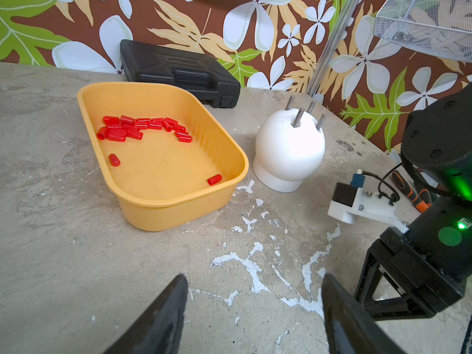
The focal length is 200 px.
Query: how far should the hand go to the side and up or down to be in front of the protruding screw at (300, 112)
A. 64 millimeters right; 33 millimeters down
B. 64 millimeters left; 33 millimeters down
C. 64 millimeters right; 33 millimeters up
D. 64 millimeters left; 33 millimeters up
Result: C
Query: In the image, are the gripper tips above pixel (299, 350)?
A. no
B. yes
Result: B
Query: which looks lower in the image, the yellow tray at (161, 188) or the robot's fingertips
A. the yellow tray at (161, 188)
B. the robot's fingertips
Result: B
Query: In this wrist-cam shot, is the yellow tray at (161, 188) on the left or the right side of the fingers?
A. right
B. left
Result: B
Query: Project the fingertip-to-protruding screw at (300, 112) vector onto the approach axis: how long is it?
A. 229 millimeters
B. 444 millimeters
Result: A
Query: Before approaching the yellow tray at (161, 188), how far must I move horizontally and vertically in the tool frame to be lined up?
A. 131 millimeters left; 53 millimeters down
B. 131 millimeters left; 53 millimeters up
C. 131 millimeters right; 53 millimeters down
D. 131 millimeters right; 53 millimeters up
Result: A
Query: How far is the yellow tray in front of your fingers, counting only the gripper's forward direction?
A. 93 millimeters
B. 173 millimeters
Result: B
